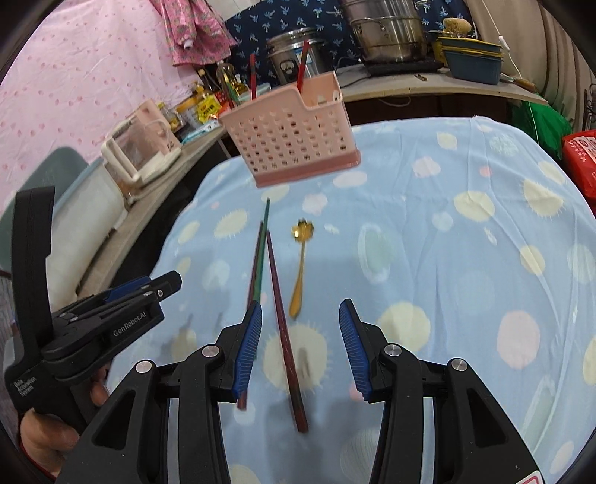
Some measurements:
Prompt: Give the depth of the surface at 324,346 relative to the camera. Reply in plain English.
Response: The surface at 324,346 sits 181 mm from the camera.

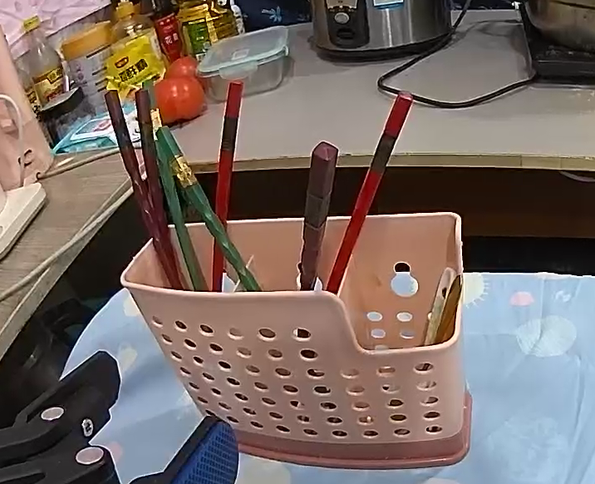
Prompt: Give the depth of the surface at 542,369 relative to the camera. Reply in plain English.
Response: The surface at 542,369 sits 310 mm from the camera.

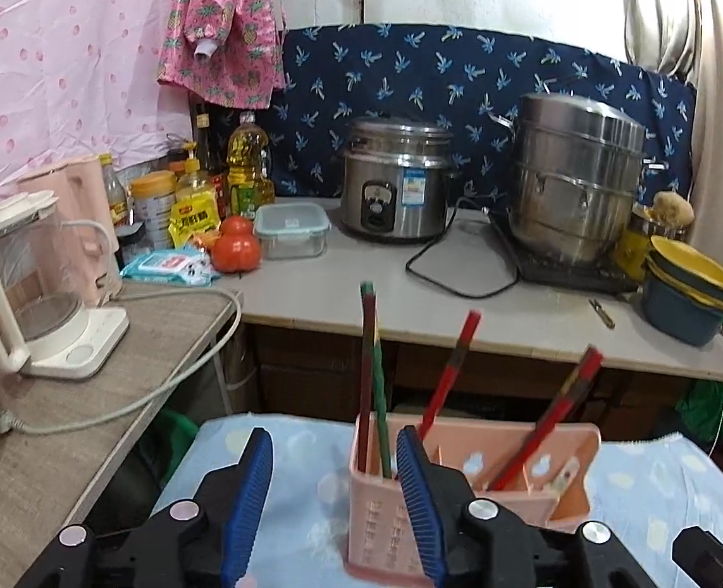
Prompt: Give the depth of the surface at 297,487 relative to the camera. Reply in plain English.
Response: The surface at 297,487 sits 336 mm from the camera.

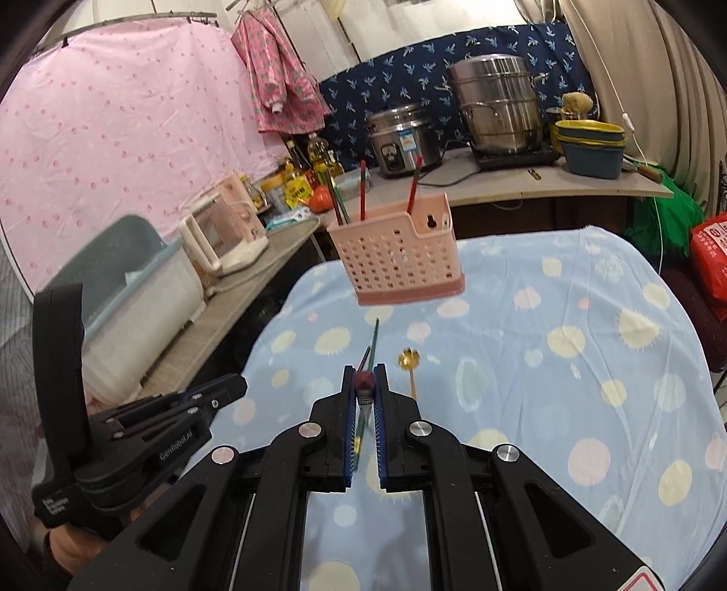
Prompt: Give the depth of the surface at 359,87 relative to the camera. Reply in plain English.
Response: The surface at 359,87 sits 962 mm from the camera.

